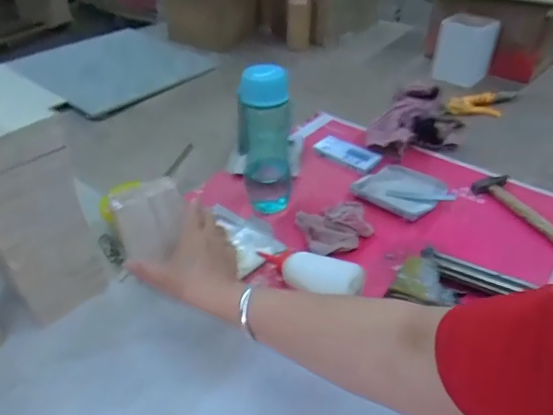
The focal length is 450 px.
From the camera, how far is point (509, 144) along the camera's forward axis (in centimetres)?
108.7

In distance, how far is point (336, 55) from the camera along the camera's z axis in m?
1.43

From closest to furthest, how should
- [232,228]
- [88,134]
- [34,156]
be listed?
1. [34,156]
2. [232,228]
3. [88,134]

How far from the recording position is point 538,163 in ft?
3.80

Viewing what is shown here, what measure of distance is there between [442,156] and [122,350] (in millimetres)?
679

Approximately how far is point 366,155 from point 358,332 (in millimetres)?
540

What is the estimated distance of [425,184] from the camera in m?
0.80

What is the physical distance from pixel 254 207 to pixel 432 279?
1.073 feet

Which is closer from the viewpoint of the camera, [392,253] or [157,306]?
[157,306]

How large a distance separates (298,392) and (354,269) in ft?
0.56

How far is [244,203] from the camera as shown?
79.8cm

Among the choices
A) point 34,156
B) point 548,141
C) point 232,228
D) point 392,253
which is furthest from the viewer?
point 548,141

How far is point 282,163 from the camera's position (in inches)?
28.88

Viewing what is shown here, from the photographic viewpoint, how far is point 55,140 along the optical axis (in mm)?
455

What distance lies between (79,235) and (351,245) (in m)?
0.37

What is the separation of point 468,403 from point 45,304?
1.499 feet

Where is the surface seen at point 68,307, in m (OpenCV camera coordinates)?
(-0.253, 0.121, 0.561)

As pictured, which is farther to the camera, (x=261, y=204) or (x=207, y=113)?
(x=207, y=113)

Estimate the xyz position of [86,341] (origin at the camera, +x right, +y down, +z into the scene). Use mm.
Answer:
(-222, 156, 539)

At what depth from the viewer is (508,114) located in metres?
1.06

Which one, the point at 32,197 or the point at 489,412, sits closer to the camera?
the point at 489,412

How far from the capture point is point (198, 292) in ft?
1.64

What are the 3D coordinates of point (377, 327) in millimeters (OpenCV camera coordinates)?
(82, 97, 369)
